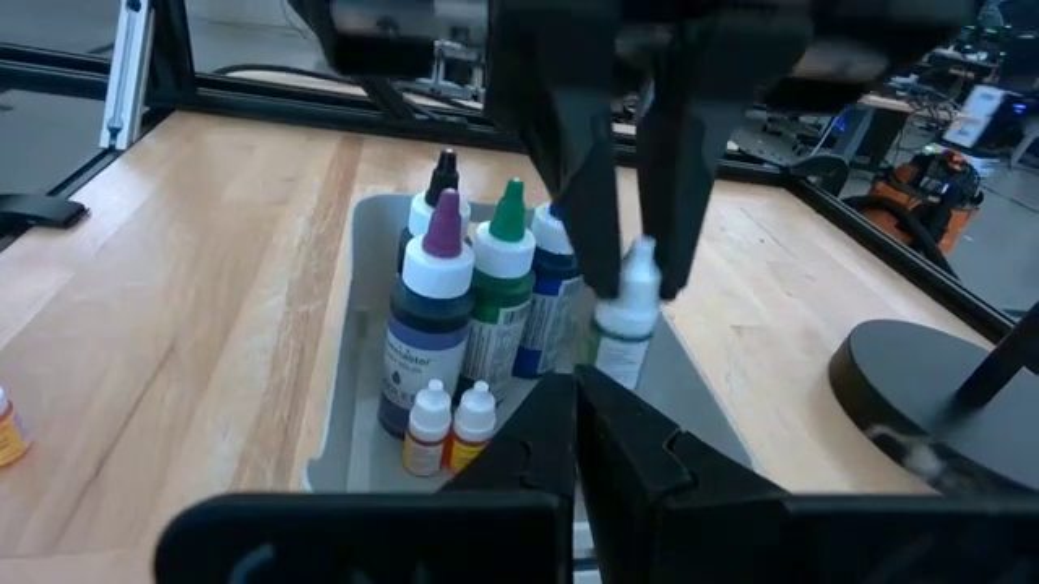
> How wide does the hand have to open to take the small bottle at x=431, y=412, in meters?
Maybe 0.017 meters.
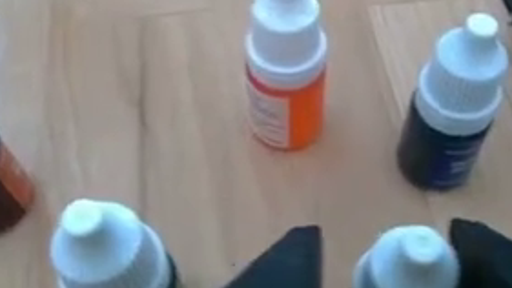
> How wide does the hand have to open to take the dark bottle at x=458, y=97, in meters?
Maybe 0.017 meters.
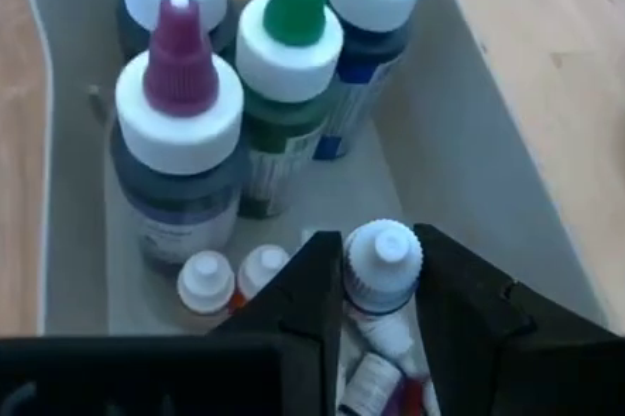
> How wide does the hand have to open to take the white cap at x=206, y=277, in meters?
Maybe 0.017 meters.
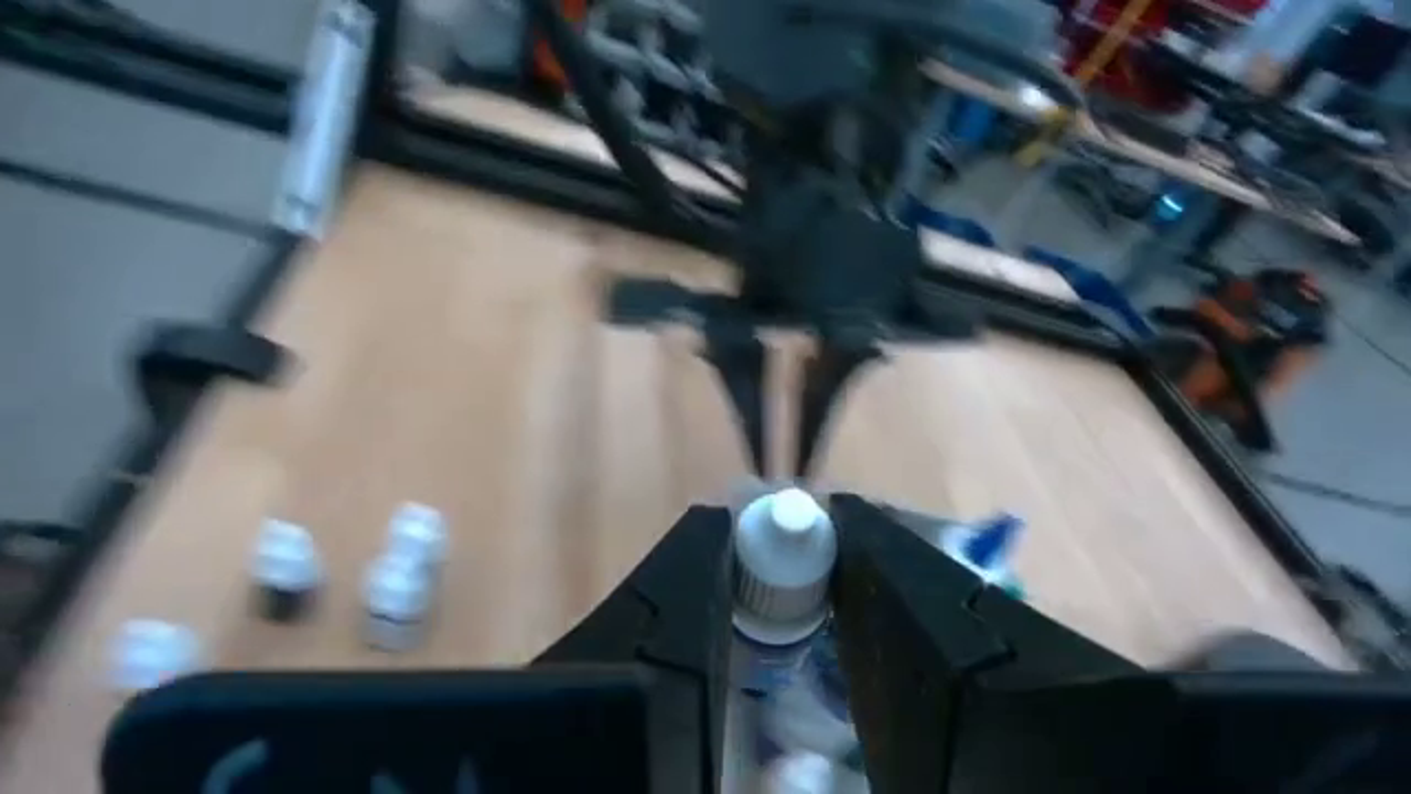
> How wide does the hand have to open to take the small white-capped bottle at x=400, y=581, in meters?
Maybe 0.022 meters.
